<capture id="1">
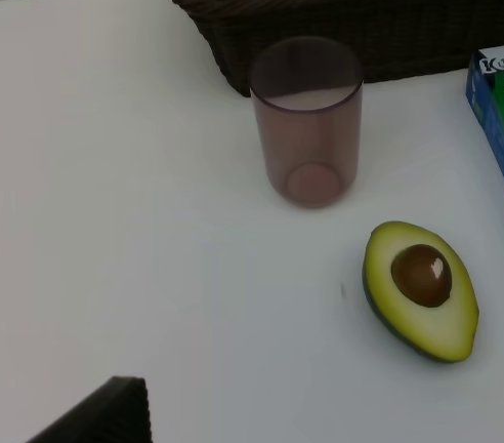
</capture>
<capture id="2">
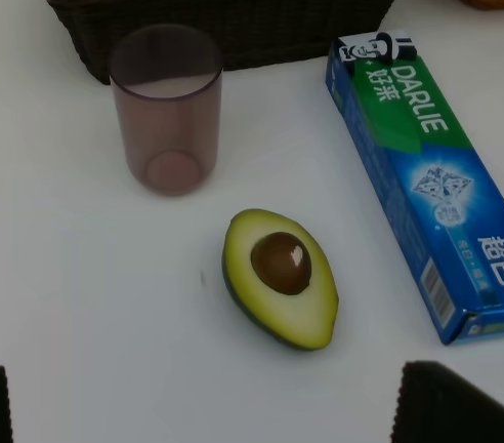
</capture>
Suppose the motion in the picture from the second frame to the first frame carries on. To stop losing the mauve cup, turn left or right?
Right.
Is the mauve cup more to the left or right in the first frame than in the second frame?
Right.
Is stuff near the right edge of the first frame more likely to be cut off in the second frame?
No.
